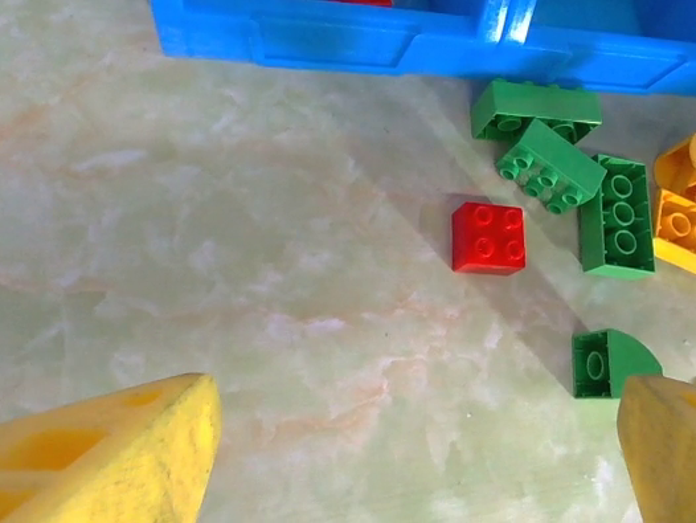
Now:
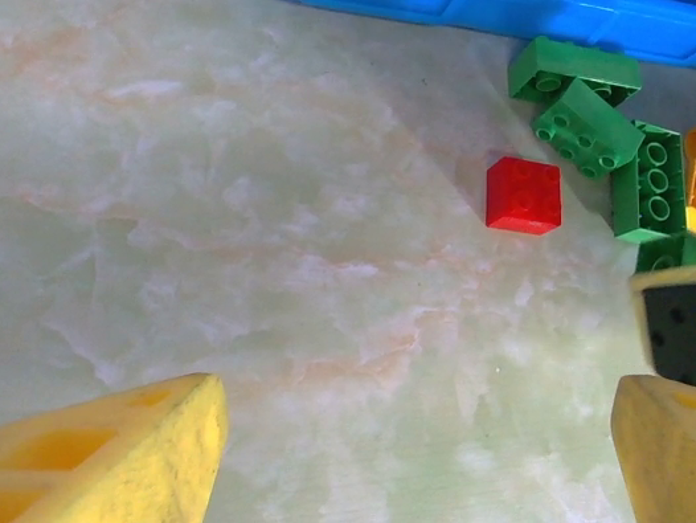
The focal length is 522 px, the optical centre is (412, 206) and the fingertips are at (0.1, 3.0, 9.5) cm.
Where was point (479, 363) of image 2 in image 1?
[449, 410]
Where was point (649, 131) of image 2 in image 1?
[613, 164]
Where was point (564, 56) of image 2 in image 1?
[521, 97]
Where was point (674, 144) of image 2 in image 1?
[639, 176]
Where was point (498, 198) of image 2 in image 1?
[463, 243]
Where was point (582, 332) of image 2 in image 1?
[554, 371]
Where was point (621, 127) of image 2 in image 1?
[582, 164]
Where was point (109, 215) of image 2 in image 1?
[76, 289]
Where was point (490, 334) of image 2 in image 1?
[459, 379]
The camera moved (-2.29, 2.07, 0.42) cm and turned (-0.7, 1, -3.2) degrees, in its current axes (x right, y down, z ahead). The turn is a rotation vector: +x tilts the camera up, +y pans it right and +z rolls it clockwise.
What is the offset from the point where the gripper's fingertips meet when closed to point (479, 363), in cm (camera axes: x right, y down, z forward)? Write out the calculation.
Same point in image 1: (449, 410)
Lens distortion: small
With the camera's turn undone = (449, 410) rotated by (0.7, -1, 3.2) degrees = (429, 404)
Parallax in x = 429 − 479 = -50 px
Pixels from centre = 429 − 412 = 17 px
Depth = (focal length × move right − pixels from centre × move ahead) ÷ parallax = (522 × (-2.29) − 17 × 0.42) ÷ (-50) = (-1195.38 − 7.14) ÷ (-50) = -1202.52 ÷ (-50) = 24.1 cm
Right of the camera = (x − centre x) × depth ÷ focal length = (479 − 412) × 24.1 ÷ 522 = 3.1 cm
Down from the camera = (y − centre y) × depth ÷ focal length = (363 − 206) × 24.1 ÷ 522 = 7.2 cm
Offset = (right, down, depth) − fingertips = (3.1, 7.2, 24.1) − (0.1, 3.0, 9.5) = (3.0, 4.2, 14.6) cm
Between the fingers? no
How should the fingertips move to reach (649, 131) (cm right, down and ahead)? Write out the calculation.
Same point in image 1: (613, 164)
Lens distortion: small
With the camera's turn undone = (613, 164) rotated by (0.7, -1, 3.2) degrees = (605, 169)
Parallax in x = 605 − 649 = -44 px
Pixels from centre = 605 − 412 = 193 px
Depth = (focal length × move right − pixels from centre × move ahead) ÷ parallax = (522 × (-2.29) − 193 × 0.42) ÷ (-44) = (-1195.38 − 81.06) ÷ (-44) = -1276.44 ÷ (-44) = 29.0 cm
Right of the camera = (x − centre x) × depth ÷ focal length = (649 − 412) × 29.0 ÷ 522 = 13.2 cm
Down from the camera = (y − centre y) × depth ÷ focal length = (131 − 206) × 29.0 ÷ 522 = -4.2 cm
Offset = (right, down, depth) − fingertips = (13.2, -4.2, 29.0) − (0.1, 3.0, 9.5) = (13.1, -7.2, 19.5) cm
Between the fingers? no
